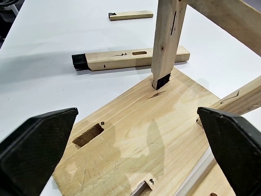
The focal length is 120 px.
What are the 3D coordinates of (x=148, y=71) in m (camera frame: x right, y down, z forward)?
(0.030, -0.070, 0.269)

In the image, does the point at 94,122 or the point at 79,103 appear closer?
the point at 94,122

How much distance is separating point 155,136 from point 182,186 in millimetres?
59

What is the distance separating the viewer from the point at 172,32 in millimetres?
153

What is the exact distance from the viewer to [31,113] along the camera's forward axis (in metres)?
0.204

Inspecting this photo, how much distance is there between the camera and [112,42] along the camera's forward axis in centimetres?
32.2

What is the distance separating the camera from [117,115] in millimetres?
180

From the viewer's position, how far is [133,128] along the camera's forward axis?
0.169 meters

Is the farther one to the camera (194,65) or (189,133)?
(194,65)

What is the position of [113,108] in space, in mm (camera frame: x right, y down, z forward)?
(-32, 6, 187)

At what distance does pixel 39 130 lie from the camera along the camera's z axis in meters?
0.061

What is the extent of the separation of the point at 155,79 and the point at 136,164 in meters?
0.128

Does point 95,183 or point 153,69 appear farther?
point 153,69

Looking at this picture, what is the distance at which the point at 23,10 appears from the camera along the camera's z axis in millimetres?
413

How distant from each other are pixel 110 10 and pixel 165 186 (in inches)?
20.28

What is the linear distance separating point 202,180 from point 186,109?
0.092 m

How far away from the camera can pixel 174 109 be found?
0.189m
